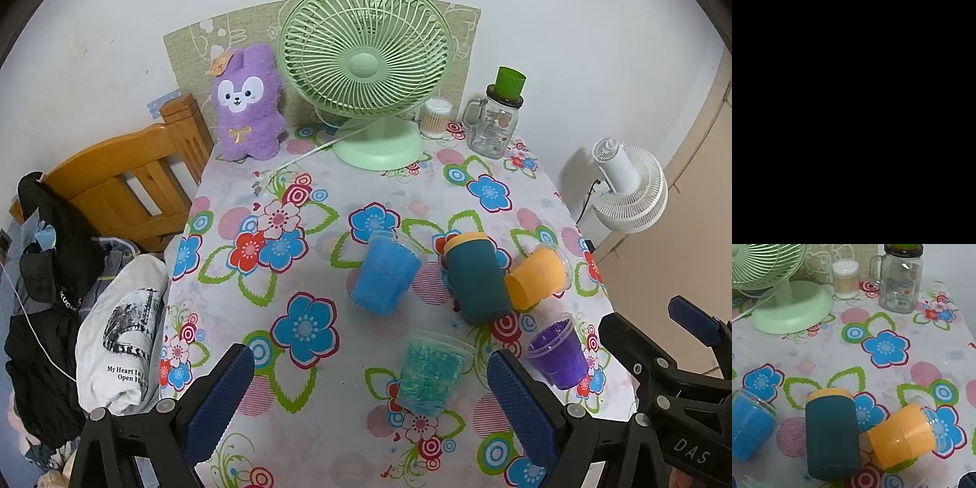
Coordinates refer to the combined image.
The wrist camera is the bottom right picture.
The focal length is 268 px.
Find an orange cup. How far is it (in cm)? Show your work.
Position in the image: (903, 435)
Edge pixels: (872, 451), (929, 423)
Span in the image = √((929 - 872)² + (451 - 423)²) = 64 px
Actual span ≈ 7.3 cm
Distance from the camera = focal length · actual span / span in the image = 268 · 7.3 / 64 = 30.6 cm
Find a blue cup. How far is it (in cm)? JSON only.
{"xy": [746, 425], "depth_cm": 32.2}
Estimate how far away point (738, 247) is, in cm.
30.4
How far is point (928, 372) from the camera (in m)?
0.425
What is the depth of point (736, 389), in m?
0.425
